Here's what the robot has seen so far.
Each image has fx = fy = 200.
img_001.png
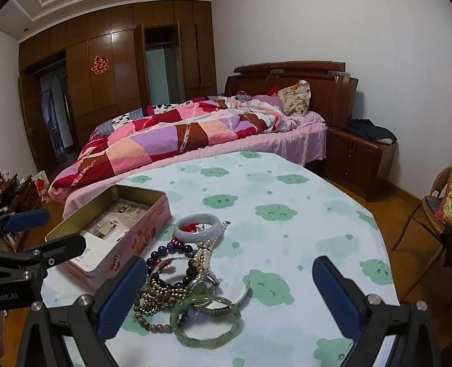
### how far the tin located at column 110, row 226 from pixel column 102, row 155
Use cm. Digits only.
80

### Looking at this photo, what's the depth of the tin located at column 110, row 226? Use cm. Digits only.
32

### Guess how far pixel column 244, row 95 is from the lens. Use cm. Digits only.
227

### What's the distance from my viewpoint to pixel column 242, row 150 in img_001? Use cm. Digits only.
117

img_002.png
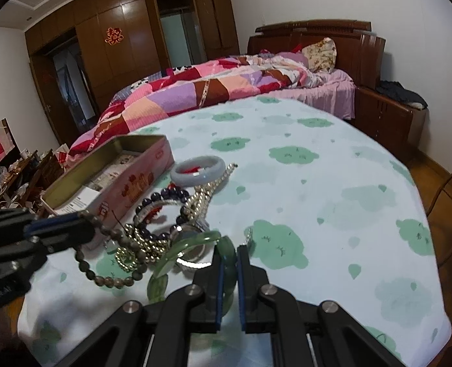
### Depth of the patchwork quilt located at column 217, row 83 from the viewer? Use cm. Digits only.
103

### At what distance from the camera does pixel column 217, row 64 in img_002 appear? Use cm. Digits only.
129

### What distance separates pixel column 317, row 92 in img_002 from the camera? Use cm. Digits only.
113

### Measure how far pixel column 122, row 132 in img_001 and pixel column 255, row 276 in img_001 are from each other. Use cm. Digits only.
123

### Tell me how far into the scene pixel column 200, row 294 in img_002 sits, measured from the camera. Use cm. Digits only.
7

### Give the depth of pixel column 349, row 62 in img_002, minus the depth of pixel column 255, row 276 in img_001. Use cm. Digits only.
97

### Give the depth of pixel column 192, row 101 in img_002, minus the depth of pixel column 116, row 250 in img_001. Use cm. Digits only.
75

